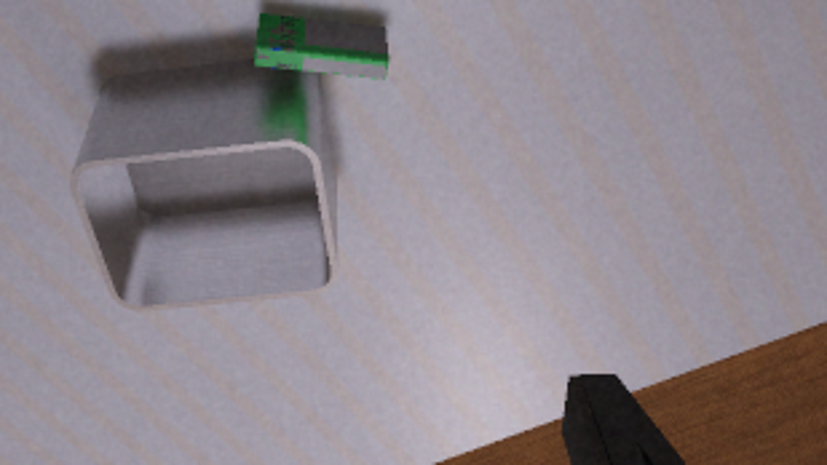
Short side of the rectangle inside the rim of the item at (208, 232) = 8.2 cm
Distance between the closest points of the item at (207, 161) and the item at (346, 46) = 1.0 cm
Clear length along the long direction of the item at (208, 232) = 9.9 cm
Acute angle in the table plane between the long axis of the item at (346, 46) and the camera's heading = 75°
